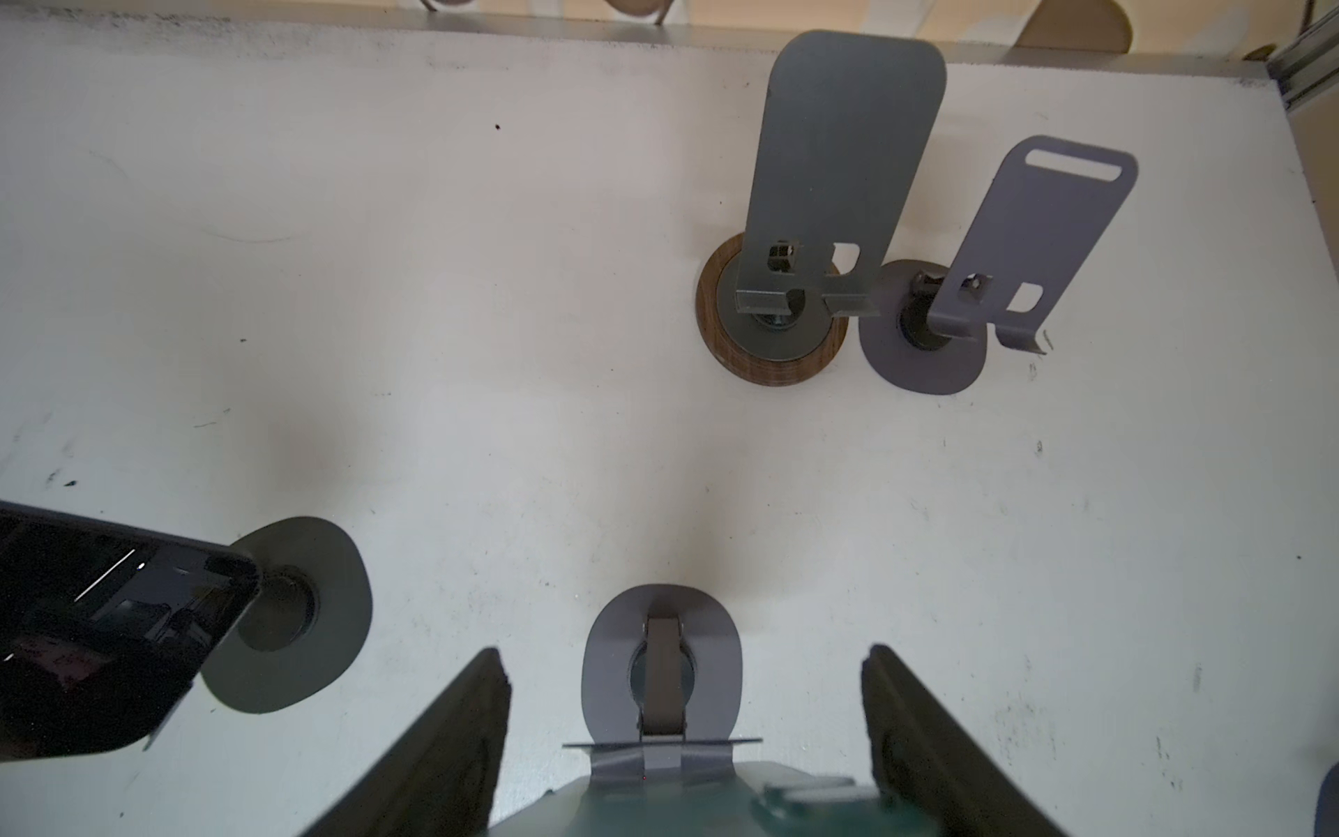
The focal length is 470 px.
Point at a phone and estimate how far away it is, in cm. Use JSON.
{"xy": [123, 602], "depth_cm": 15.5}
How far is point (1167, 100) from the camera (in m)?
0.349
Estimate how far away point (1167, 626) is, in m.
0.265
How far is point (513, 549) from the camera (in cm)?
25.0
